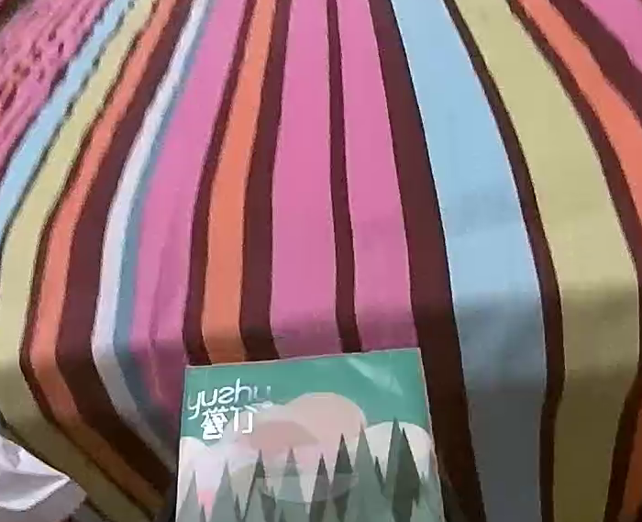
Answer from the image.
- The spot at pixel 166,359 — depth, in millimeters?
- I'd estimate 222mm.
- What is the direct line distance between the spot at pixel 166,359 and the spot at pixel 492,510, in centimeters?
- I'd say 18.2cm.
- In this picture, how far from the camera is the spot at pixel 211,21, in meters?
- Somewhere near 0.399m.
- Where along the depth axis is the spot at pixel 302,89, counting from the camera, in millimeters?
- Looks like 291mm.
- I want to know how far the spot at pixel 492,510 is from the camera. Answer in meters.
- Looks like 0.262m.
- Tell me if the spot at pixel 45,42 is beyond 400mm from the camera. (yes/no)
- Yes
